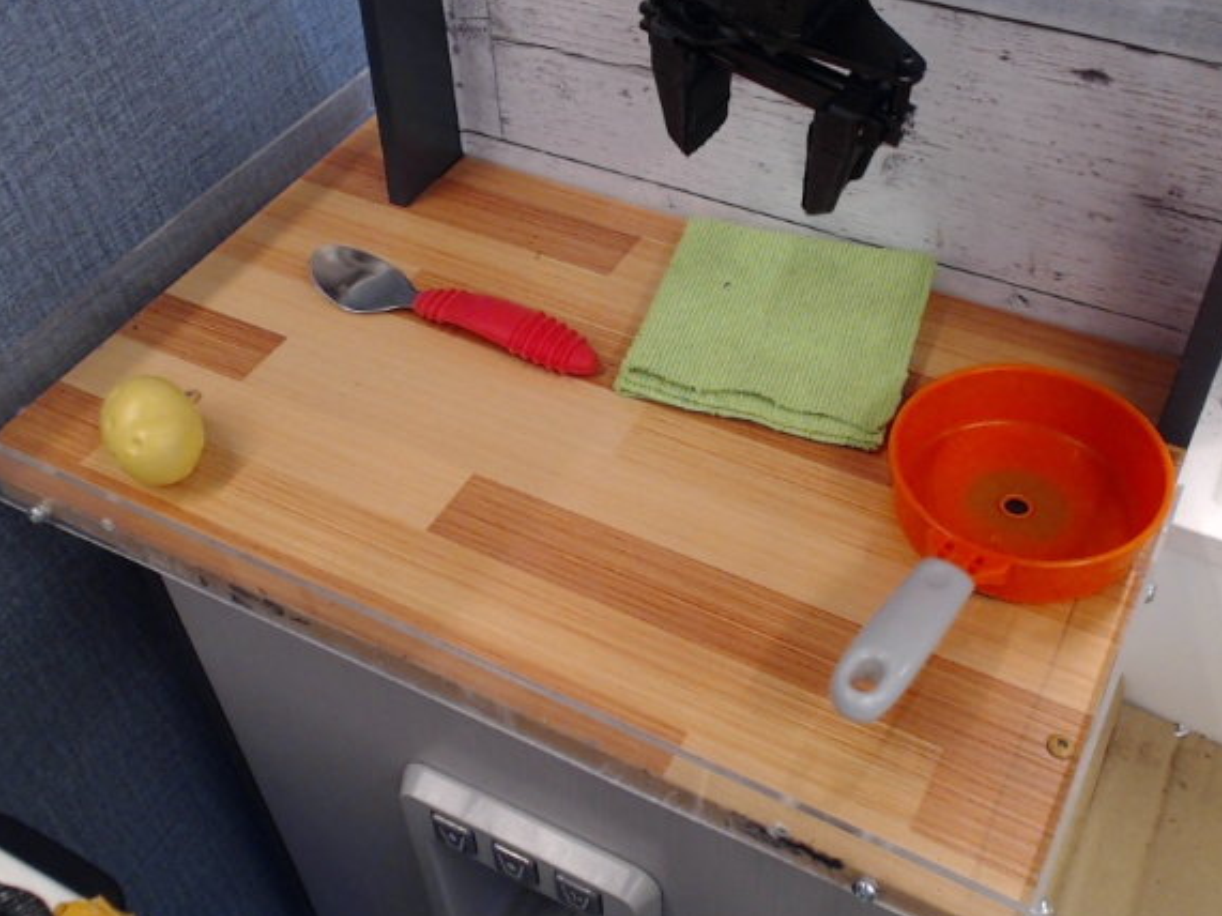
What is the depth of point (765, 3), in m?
0.39
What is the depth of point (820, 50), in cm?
39.5
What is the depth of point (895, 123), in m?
0.40
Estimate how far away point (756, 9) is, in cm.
39.6
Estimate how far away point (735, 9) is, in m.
0.40
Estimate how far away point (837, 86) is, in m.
0.41
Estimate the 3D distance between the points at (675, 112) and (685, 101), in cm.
0.8
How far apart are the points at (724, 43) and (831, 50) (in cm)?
4.4
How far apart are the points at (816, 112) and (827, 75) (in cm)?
1.7
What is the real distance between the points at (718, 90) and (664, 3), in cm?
3.9
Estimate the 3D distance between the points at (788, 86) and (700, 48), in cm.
3.5
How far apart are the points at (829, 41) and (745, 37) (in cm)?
2.6
